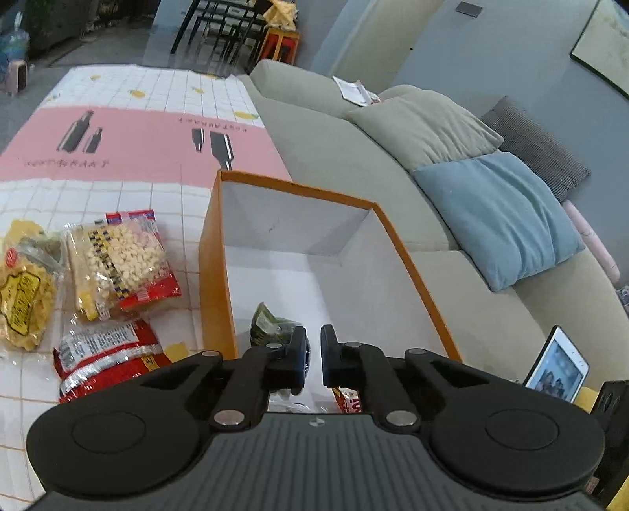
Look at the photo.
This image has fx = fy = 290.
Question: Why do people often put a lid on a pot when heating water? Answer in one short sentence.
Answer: The lid traps heat so the water boils faster.

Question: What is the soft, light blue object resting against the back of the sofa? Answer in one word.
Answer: Pillow

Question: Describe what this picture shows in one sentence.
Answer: A black gripper is held over an open box with a few packets inside, next to more food packets on a patterned tablecloth, with a sofa and cushions behind.

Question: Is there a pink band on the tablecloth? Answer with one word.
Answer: Yes

Question: Depth-wise, which is further back, the orange-rimmed white cardboard box at pixel <220, 251> or point <243, 156>?
Answer: I think point <243, 156>.

